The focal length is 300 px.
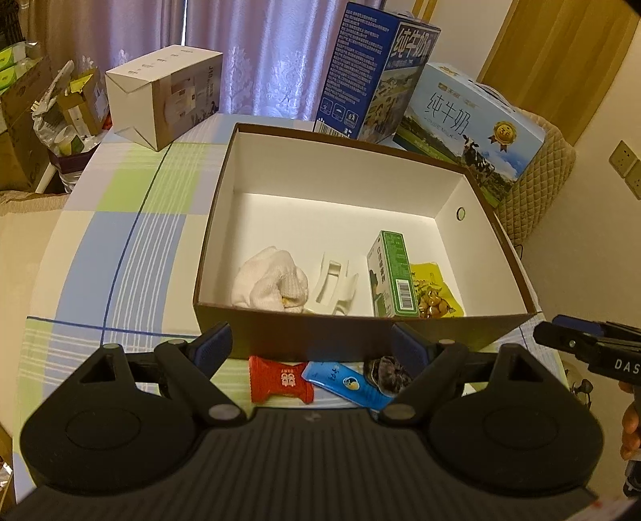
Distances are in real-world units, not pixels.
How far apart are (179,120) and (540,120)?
2.796ft

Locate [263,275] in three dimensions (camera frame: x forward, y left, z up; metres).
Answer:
(0.296, 0.050, -0.020)

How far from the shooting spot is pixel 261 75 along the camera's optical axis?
1.222m

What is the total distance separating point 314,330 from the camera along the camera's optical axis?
0.227 meters

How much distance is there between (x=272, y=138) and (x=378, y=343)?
0.881ft

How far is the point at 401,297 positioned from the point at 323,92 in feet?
1.213

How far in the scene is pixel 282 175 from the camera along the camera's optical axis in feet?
1.321

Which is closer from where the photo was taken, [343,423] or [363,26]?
[343,423]

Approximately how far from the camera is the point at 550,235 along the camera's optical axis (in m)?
0.805

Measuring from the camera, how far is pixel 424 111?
20.90 inches

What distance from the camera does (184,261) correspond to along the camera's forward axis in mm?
341

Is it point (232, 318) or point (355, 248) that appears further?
point (355, 248)

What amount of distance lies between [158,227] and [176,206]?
0.042 m

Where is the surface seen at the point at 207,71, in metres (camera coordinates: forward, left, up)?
(0.436, 0.189, 0.327)

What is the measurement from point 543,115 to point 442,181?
21.26 inches

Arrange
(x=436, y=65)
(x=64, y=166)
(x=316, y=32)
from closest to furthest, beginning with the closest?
(x=436, y=65) < (x=64, y=166) < (x=316, y=32)

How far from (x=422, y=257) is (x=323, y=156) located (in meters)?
0.207

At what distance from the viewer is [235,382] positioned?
10.89 inches

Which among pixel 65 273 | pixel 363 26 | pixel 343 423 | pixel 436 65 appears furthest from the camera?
pixel 436 65

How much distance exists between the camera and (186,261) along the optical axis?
341 millimetres

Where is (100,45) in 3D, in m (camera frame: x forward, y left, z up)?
(0.854, 0.992, 0.979)

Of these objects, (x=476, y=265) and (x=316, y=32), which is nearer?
(x=476, y=265)

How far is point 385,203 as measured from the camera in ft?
1.492
